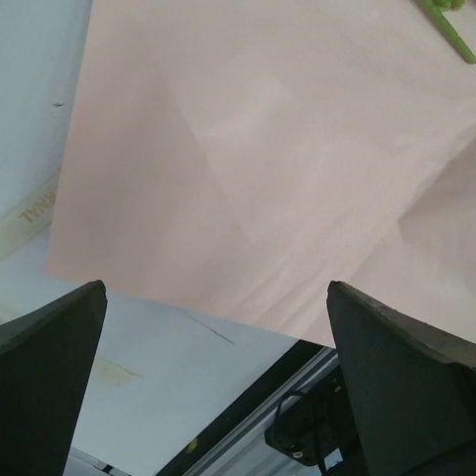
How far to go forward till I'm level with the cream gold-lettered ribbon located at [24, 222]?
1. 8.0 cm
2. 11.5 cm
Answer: 2
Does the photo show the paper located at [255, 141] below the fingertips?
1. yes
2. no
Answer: 2
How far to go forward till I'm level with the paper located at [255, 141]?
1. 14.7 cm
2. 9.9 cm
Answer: 1
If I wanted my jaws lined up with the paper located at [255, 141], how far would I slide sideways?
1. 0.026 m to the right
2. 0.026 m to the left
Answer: 1
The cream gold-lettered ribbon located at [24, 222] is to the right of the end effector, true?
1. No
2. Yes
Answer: 1
